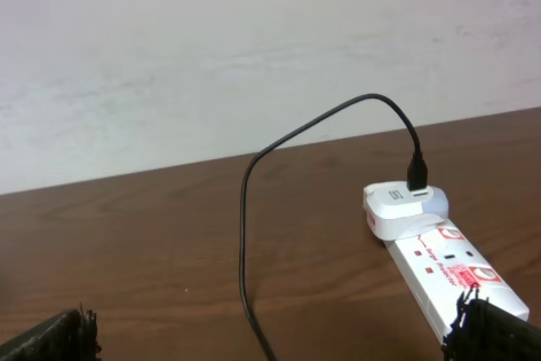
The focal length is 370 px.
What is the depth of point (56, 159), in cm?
61.2
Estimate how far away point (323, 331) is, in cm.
29.7
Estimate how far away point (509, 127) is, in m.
0.55
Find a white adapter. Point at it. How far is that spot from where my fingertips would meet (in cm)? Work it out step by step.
Where the fingertips would meet: pixel (264, 341), depth: about 9.5 cm
White adapter: pixel (404, 212), depth: about 34.1 cm
Forward = object depth - fingertip depth = 34.1 - 9.5 = 24.6 cm
Right of the fingertips: about 12.8 cm
Down from the fingertips: about -2.7 cm
Straight-line distance = sqrt(forward^2 + right^2 + down^2) = sqrt(24.6^2 + 12.8^2 + (-2.7)^2) = 27.9 cm
